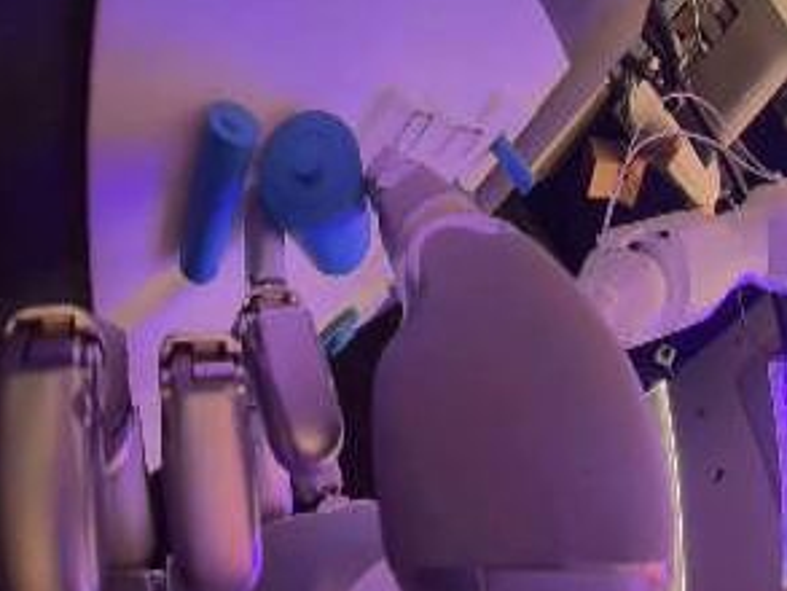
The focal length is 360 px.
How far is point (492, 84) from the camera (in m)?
0.204
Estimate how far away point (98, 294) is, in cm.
10.3
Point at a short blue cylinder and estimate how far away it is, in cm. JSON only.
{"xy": [226, 143], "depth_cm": 8.1}
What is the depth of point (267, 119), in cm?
10.7
